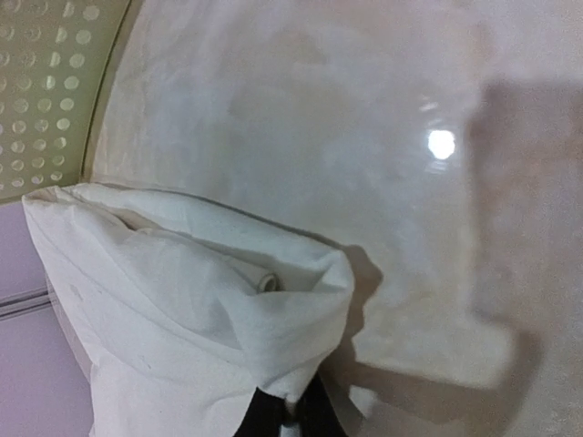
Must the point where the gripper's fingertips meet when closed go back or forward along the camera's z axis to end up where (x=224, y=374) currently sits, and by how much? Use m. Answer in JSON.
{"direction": "forward", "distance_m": 0.020}

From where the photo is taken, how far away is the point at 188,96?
0.113 metres

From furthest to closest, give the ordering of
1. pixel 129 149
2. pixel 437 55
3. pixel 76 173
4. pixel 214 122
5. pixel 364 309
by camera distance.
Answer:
pixel 76 173 > pixel 129 149 > pixel 214 122 > pixel 364 309 > pixel 437 55

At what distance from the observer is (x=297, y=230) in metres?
0.092

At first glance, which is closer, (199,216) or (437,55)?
(437,55)

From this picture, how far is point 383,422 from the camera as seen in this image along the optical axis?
0.083 meters

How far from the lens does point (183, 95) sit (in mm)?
115

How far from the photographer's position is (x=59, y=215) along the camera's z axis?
149mm

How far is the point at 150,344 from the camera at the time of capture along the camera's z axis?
140mm

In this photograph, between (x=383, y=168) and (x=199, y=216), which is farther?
(x=199, y=216)

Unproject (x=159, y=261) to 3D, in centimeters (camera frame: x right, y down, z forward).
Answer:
(-5.3, 2.0, 11.9)

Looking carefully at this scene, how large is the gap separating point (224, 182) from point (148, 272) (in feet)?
0.174

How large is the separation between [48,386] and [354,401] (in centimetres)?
57.2

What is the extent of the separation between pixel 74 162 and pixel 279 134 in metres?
0.180

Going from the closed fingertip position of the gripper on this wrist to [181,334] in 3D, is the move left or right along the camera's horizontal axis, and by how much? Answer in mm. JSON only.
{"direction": "left", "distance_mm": 47}

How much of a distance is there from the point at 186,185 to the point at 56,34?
11.8 cm

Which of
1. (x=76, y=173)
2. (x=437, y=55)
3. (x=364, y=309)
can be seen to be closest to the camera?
(x=437, y=55)

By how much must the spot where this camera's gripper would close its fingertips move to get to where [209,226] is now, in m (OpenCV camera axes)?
(-0.030, -0.048, 0.019)

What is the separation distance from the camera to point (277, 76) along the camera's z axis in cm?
8.8

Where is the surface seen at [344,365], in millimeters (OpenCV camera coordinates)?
(17, 48, 89)

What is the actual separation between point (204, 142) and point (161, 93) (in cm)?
4.0

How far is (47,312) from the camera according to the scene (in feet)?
1.558

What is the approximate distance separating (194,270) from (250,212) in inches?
1.22

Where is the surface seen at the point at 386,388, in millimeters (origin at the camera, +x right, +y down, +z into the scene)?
(30, 53, 81)

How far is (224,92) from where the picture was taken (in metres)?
0.101

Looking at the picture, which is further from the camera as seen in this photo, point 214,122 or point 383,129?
point 214,122

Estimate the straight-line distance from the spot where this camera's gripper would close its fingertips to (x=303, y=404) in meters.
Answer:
0.026
